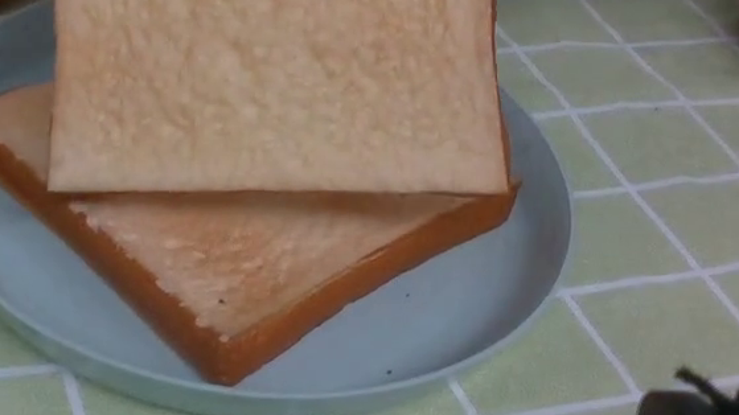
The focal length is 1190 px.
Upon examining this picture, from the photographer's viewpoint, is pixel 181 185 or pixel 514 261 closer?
pixel 181 185

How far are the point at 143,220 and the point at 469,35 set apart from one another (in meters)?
0.097

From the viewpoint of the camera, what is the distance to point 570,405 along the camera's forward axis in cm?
31.8

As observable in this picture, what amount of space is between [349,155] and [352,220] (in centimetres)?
2.2

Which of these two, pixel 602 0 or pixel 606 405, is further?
pixel 602 0

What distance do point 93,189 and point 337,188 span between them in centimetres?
6.4

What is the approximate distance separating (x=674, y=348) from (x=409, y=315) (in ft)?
0.248

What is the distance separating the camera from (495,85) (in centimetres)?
31.6

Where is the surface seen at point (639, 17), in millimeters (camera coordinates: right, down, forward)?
(107, -76, 489)

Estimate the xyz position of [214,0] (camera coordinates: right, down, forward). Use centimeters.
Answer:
(-3.9, -5.3, 30.1)

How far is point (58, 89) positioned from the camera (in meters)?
0.303

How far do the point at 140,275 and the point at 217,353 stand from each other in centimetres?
3.1

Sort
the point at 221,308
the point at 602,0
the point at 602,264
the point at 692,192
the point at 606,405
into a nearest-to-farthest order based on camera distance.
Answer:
the point at 221,308 → the point at 606,405 → the point at 602,264 → the point at 692,192 → the point at 602,0

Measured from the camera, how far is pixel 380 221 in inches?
12.92

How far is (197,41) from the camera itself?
0.302m

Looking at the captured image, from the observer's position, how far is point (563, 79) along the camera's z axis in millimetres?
441

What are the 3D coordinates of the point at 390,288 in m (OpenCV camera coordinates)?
(0.006, 0.023, 0.334)

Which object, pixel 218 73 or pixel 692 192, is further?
pixel 692 192

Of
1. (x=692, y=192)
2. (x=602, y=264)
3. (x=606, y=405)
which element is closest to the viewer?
(x=606, y=405)

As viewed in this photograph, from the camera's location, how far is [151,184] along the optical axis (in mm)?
307

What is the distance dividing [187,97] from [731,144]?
0.214 meters

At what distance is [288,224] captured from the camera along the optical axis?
0.320m

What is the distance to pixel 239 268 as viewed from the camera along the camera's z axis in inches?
11.94
